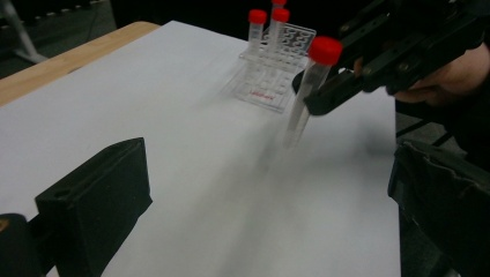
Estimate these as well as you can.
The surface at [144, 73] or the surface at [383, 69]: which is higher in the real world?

The surface at [383, 69]

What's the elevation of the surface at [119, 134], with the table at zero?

0.0 centimeters

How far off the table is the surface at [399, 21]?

17.3 centimeters

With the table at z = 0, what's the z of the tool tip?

14.8 centimeters

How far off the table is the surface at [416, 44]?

17.0 centimeters

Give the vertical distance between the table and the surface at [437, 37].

17.7 centimeters

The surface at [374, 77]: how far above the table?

14.9 centimeters

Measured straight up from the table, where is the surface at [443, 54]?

16.8 centimeters

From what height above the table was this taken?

23.2 centimeters

